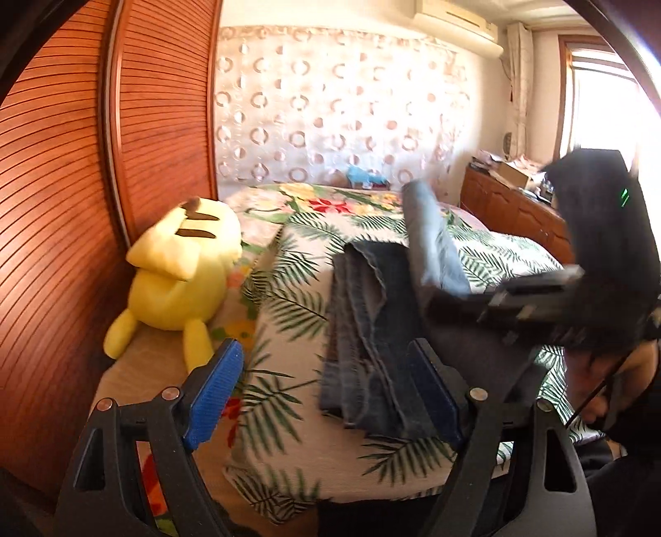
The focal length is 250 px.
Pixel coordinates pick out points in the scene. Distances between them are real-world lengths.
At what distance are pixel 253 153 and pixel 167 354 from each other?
192.4 centimetres

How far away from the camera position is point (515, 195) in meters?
1.430

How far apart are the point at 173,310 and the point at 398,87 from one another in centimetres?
219.0

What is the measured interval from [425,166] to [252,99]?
156.9 centimetres

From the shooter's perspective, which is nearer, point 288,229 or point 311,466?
point 311,466

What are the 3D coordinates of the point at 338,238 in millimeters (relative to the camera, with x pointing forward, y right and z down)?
(415, 23, -62)

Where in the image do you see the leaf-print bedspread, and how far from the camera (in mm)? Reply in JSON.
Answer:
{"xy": [289, 289], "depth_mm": 302}

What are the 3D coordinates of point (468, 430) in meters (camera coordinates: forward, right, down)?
(0.056, 0.042, 0.045)

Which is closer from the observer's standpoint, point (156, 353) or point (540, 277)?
point (540, 277)

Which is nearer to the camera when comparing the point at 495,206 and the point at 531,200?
the point at 531,200

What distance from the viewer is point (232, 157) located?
1.922 meters

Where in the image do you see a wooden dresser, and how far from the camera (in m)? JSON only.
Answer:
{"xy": [512, 207], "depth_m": 1.472}

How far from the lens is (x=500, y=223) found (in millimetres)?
1624

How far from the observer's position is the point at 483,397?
0.064 metres

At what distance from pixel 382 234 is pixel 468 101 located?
2240 millimetres

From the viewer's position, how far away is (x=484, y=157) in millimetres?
1773

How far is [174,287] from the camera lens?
41.9 centimetres

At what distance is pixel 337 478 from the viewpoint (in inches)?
5.49

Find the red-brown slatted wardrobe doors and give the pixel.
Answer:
[83,186]

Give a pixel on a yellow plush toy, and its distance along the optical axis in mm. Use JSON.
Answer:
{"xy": [182, 273], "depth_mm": 404}

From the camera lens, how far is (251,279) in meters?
0.600
